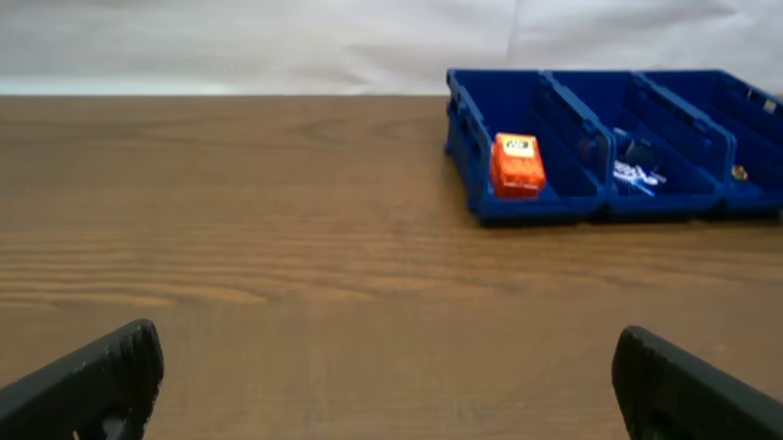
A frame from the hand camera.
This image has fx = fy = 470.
The orange candy less wide than 0.08 m? (Y/N) Answer: Y
i need the depth for the orange candy
Answer in m. Answer: 0.38 m
Taking depth into account, what's the distance between the orange candy at (518, 172) and the blue three-compartment tray at (653, 97) (m)? Answer: 0.18 m
